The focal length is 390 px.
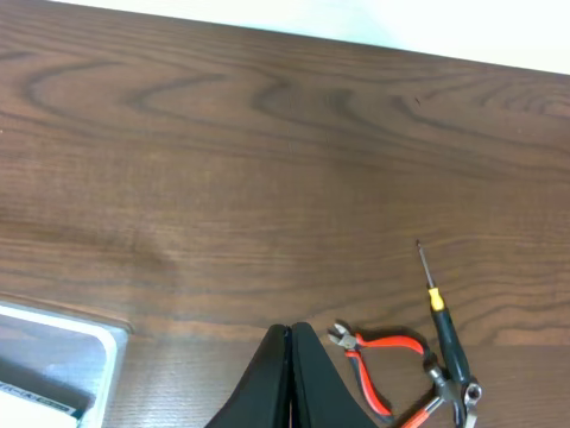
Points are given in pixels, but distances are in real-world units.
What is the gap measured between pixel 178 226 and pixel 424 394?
1.021 ft

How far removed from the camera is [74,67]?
40.6cm

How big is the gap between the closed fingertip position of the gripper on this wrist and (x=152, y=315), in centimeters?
31.4

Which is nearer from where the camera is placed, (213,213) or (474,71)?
(213,213)

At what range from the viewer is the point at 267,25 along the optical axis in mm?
447

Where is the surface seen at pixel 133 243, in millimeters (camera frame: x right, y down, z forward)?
(-151, 29, 384)

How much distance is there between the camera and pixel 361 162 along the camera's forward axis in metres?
0.44

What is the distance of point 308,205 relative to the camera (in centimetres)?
42.1

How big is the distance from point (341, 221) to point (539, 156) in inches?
11.00

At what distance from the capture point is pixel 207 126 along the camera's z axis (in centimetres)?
41.9

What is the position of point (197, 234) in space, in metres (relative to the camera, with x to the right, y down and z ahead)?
(-0.089, 0.021, 0.396)

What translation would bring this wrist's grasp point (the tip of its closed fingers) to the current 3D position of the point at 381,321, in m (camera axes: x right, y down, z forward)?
(0.104, 0.080, 0.316)

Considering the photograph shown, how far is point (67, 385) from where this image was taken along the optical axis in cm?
35.1

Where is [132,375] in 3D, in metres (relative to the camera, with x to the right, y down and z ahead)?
(-0.144, 0.152, 0.362)

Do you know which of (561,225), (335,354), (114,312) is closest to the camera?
(114,312)

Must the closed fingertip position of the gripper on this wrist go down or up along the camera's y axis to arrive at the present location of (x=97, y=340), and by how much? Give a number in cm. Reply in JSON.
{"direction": "down", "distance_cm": 8.5}

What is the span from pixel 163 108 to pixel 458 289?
38.3 cm

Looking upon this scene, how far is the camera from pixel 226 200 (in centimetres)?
40.7

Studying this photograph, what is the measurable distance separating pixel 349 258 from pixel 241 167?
15.3 cm

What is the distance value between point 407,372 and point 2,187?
17.74 inches

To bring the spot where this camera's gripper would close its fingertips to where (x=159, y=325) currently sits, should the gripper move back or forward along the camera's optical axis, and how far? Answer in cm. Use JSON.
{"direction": "forward", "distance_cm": 27.9}

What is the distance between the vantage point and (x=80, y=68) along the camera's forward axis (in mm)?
407

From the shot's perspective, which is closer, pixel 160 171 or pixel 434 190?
pixel 160 171

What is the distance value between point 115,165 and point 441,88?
0.39m

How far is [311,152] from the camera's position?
43.3cm

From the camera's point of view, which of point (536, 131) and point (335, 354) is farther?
point (536, 131)

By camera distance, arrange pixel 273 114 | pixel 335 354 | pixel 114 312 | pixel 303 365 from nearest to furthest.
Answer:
pixel 303 365 < pixel 114 312 < pixel 335 354 < pixel 273 114
